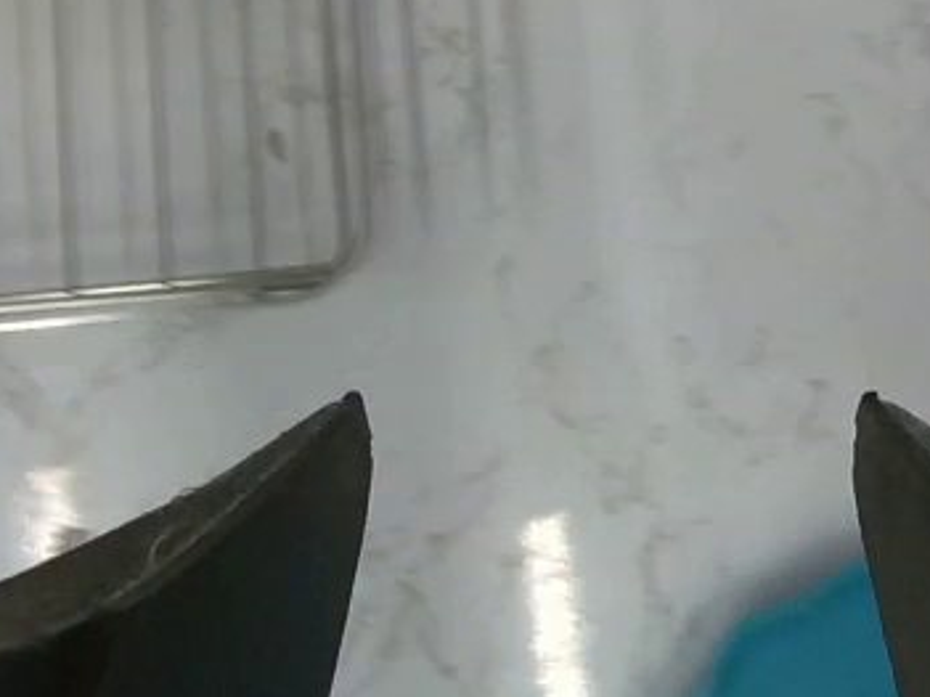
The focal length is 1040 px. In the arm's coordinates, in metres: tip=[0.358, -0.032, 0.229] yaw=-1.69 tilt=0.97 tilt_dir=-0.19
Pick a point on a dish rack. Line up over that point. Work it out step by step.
Dish rack: at (72, 67)
Going straight down, the gripper lands at: (551, 407)
Offset right in the image: about -0.166 m
Offset up in the image: about 0.117 m
Image right, in the arm's axes = (cos(yaw), sin(yaw)) = (cos(-1.69), sin(-1.69)) = (-0.119, -0.993)
Image up, in the arm's axes = (-sin(yaw), cos(yaw)) = (0.993, -0.119)
Move = offset right * image right + offset up * image up = -0.166 * (-0.119, -0.993) + 0.117 * (0.993, -0.119) = (0.136, 0.151) m
New position = tip + move = (0.358, -0.032) + (0.136, 0.151) = (0.494, 0.119) m
Distance to move = sqrt(0.136^2 + 0.151^2) = 0.203 m
Lined up already (within 0.02 m)? 0.203 >= 0.02, so no
